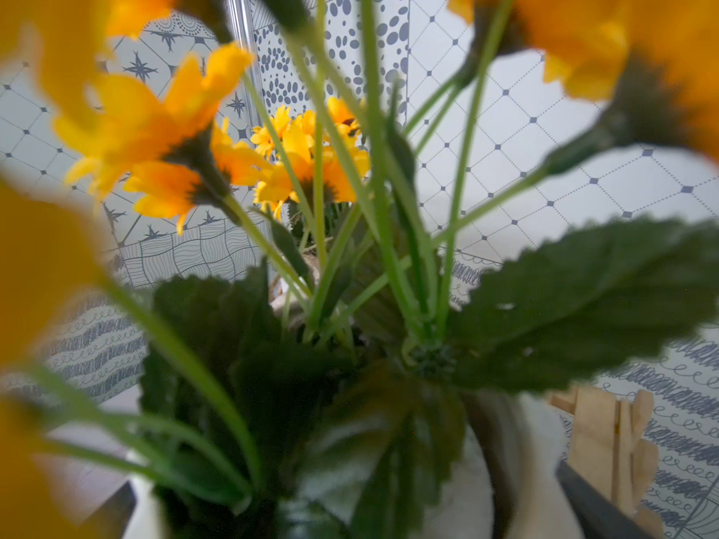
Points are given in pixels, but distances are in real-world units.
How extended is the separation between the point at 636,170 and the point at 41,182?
2.643 ft

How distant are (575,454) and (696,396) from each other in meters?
0.281

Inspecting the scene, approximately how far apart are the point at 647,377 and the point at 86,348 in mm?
871

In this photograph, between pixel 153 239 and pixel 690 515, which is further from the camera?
pixel 153 239

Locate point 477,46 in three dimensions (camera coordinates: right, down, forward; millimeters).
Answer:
(28, -49, 71)

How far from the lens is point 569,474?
0.074m

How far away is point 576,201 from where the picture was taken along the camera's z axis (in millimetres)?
346

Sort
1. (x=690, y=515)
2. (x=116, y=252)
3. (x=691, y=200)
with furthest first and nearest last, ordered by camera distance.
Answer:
1. (x=116, y=252)
2. (x=690, y=515)
3. (x=691, y=200)

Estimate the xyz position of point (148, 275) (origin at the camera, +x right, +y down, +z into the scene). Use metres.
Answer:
(-0.438, 0.011, 0.607)

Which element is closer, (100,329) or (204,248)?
(100,329)

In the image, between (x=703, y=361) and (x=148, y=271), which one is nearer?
(x=703, y=361)

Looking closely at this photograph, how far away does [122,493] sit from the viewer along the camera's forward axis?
69mm

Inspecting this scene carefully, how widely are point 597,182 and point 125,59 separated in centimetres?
73.5

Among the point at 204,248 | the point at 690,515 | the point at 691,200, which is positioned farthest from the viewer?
the point at 204,248

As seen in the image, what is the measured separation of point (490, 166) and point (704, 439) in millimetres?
355

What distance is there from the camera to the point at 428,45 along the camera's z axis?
40.1cm

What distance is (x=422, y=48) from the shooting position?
0.408 meters

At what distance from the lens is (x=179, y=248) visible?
25.21 inches

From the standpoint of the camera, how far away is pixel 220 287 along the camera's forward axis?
0.263ft

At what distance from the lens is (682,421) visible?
34.4cm

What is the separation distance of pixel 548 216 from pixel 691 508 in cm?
34.9

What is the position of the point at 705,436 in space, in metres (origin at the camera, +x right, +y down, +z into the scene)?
(0.362, 0.164, 0.335)

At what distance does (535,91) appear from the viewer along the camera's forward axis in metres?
0.338
